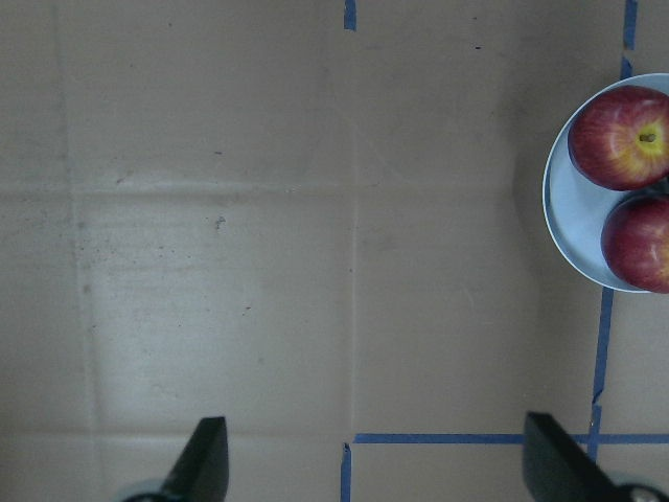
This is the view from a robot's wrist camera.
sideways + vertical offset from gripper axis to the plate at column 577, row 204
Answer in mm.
In the gripper frame, pointing the fingers straight at the plate at column 577, row 204 calls for a shift of 195 millimetres right and 74 millimetres up.
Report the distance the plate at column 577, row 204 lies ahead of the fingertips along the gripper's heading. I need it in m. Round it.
Measured along the approach axis, the fingertips are short of the plate at column 577, row 204 by 0.26 metres.
